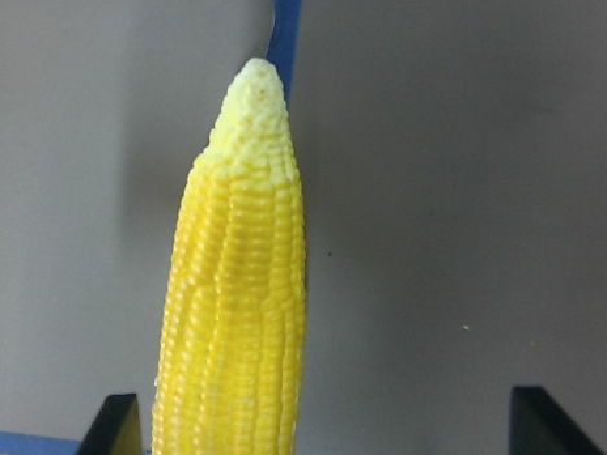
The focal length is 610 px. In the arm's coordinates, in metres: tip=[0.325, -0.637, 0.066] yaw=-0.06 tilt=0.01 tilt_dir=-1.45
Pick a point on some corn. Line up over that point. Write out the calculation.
Corn: pixel (233, 327)
Where the gripper would land: (307, 316)
Offset right in the image ≈ -0.024 m
Offset up in the image ≈ 0.014 m
Image right, in the arm's axes = (cos(yaw), sin(yaw)) = (cos(-0.06), sin(-0.06)) = (0.998, -0.060)
Image up, in the arm's axes = (-sin(yaw), cos(yaw)) = (0.060, 0.998)
Move = offset right * image right + offset up * image up = -0.024 * (0.998, -0.060) + 0.014 * (0.060, 0.998) = (-0.023, 0.015) m
Target = tip + move = (0.325, -0.637) + (-0.023, 0.015) = (0.302, -0.622) m
Length of the move = sqrt((-0.023)^2 + 0.015^2) = 0.027 m
Lined up before the move (within 0.02 m)? 0.027 >= 0.02, so no
